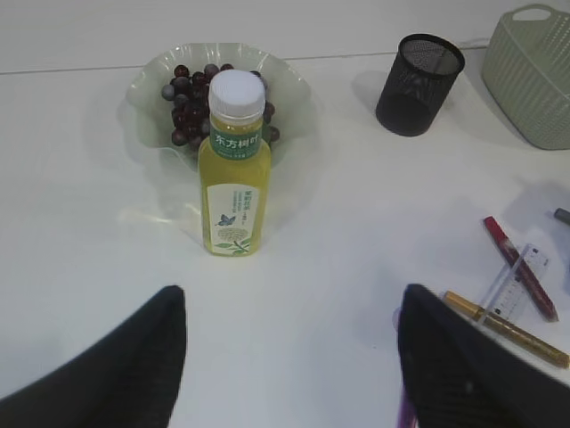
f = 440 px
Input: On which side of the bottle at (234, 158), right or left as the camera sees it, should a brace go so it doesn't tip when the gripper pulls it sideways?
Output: Right
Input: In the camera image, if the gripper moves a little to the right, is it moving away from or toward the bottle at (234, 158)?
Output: Away from
